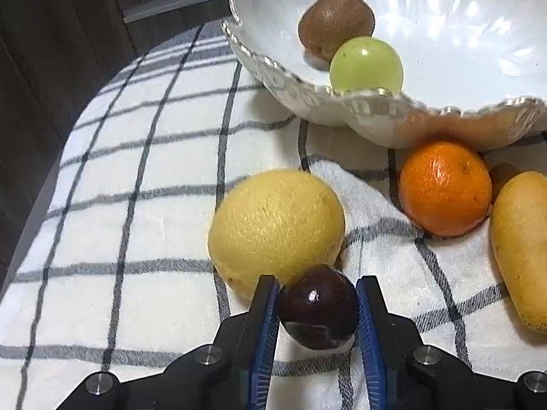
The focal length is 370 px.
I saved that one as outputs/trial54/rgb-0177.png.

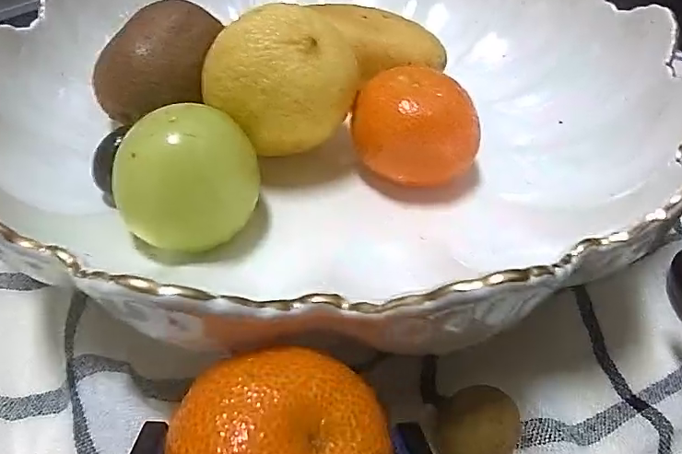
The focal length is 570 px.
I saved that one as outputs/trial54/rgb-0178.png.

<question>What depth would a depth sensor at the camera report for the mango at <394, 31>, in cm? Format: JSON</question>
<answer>{"estimate_cm": 21.9}</answer>
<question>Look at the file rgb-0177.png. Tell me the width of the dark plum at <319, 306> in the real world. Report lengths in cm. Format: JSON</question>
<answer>{"estimate_cm": 2.5}</answer>
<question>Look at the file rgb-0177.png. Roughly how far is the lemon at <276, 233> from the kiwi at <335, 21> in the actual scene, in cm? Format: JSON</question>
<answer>{"estimate_cm": 18.9}</answer>
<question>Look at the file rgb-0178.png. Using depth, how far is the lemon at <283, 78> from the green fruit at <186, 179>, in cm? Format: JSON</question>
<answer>{"estimate_cm": 4.6}</answer>
